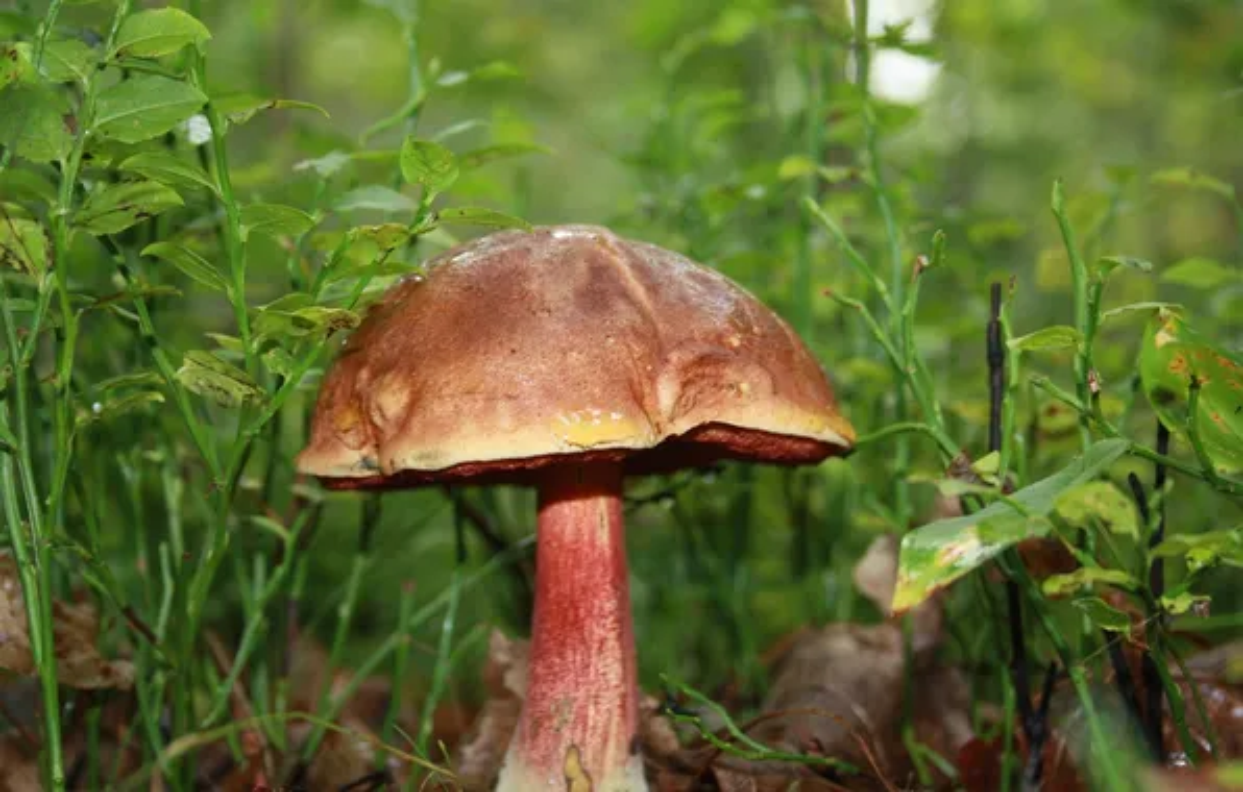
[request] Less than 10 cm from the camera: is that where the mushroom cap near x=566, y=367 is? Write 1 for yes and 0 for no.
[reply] 0
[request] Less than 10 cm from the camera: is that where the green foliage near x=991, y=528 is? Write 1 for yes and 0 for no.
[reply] 0
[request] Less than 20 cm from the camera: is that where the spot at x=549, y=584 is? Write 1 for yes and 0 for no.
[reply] 0
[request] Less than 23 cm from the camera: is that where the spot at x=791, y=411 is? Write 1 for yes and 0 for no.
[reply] 0
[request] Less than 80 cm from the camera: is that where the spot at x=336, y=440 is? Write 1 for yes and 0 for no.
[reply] 1
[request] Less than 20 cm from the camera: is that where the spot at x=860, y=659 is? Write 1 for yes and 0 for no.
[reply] 0
